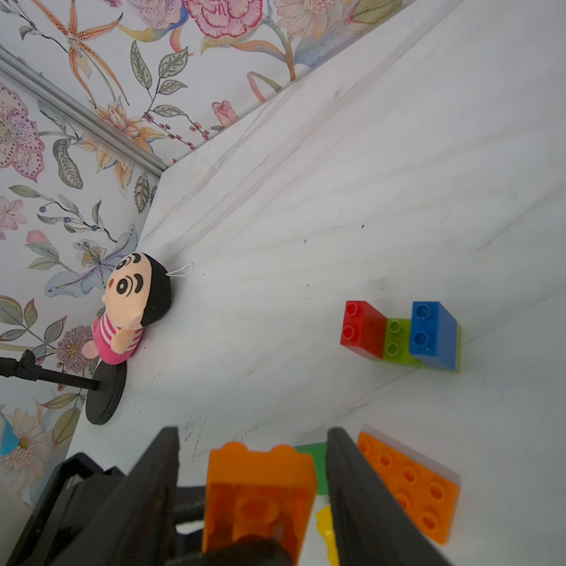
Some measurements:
**What tool-frame translation puts the tip on the flat orange brick near (410, 482)?**
Right by 97 millimeters, down by 109 millimeters and forward by 59 millimeters

**Straight-line distance, gripper fingertips to the blue brick near (433, 337)?**
Approx. 139 millimeters

